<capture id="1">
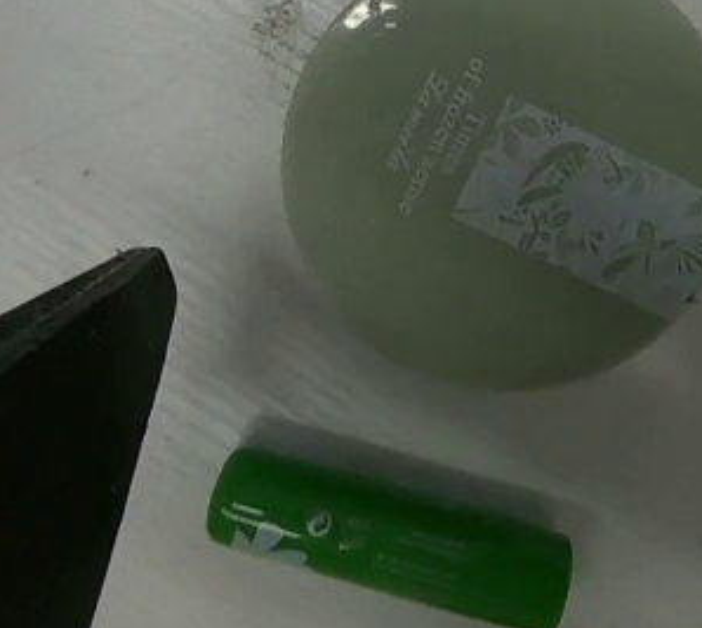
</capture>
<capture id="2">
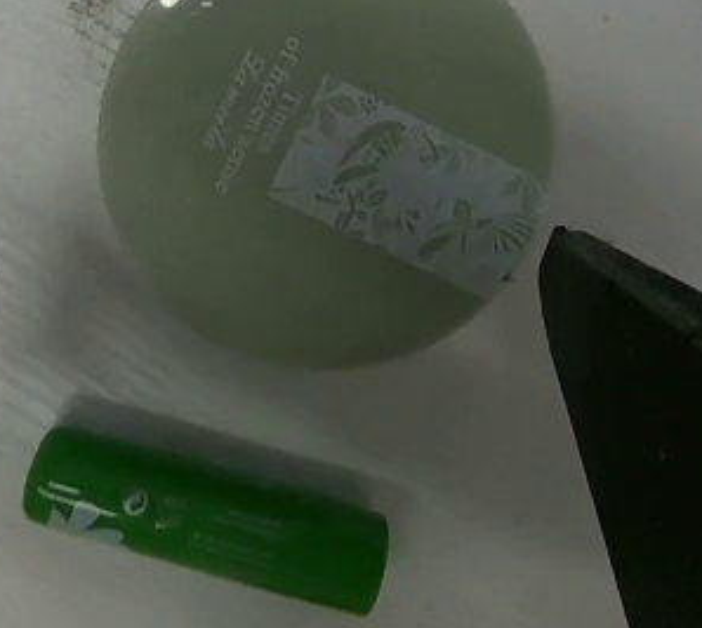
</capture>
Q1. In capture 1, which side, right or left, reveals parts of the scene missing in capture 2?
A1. left

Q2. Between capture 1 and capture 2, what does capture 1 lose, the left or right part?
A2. right

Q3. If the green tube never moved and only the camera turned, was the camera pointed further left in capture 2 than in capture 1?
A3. no

